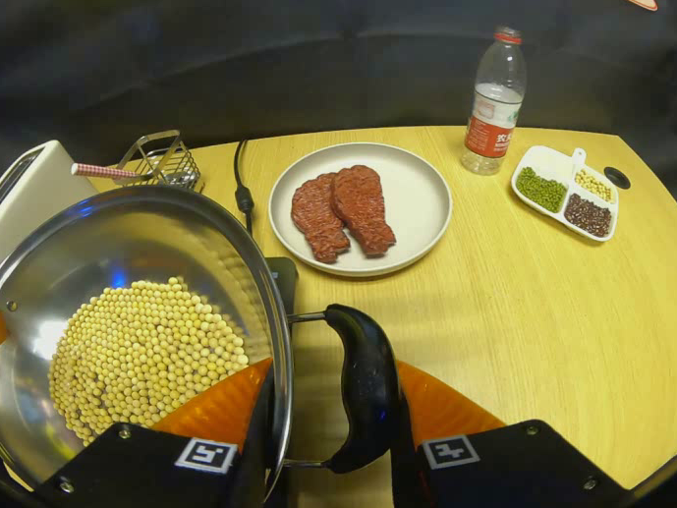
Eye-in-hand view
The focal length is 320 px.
Input: is there a wooden table here
Return a boolean.
Output: true
Input: Is it pixel 410,137 or the pot @ 124,248 that's farther from the camera? Answer skip if you can't see it.
Output: The more distant is pixel 410,137.
